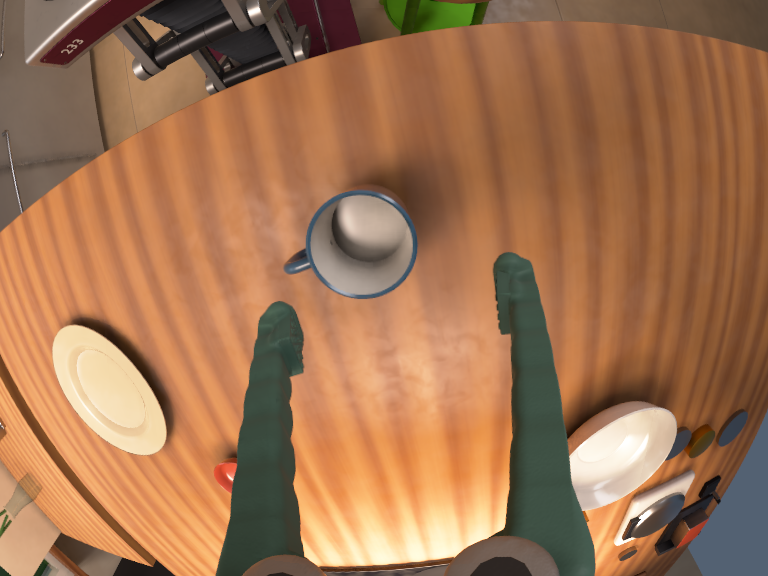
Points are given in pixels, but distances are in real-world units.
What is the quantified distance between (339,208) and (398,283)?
0.390ft

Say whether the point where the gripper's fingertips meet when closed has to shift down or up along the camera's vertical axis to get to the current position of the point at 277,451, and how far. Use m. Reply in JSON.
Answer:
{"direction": "down", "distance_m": 0.036}

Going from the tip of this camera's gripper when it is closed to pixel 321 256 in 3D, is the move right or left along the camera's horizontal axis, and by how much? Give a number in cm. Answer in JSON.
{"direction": "left", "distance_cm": 6.0}

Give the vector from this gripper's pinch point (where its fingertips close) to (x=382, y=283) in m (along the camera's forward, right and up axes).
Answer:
(0.136, -0.007, 0.010)

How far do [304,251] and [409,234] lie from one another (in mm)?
108

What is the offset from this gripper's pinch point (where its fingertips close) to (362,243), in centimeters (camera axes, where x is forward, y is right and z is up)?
(19.8, -2.8, 5.2)

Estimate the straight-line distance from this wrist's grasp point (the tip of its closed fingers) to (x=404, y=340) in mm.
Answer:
251

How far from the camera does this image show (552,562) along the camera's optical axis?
38mm

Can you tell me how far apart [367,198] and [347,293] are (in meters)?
0.11

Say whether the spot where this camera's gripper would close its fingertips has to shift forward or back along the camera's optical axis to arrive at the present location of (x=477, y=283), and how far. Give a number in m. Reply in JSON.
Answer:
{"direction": "forward", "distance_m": 0.216}

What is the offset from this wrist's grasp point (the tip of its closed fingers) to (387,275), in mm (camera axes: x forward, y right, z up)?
(149, -2, 17)

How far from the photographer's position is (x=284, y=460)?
0.08m

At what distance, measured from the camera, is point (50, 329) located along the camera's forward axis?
1.445 ft

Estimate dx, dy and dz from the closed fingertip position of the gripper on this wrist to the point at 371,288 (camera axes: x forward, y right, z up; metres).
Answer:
(0.133, -0.016, 0.005)

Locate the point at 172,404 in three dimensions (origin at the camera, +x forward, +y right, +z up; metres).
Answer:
(0.473, -0.333, -0.183)

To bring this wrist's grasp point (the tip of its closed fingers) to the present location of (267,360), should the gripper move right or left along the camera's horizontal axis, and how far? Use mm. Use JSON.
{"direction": "left", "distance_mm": 48}

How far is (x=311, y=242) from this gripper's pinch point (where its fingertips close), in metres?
0.14

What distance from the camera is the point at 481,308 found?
0.40 m

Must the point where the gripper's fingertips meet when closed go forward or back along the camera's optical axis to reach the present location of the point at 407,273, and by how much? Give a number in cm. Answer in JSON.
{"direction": "forward", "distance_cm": 11.3}

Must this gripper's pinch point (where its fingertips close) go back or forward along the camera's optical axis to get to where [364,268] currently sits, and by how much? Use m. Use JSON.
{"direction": "forward", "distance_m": 0.185}
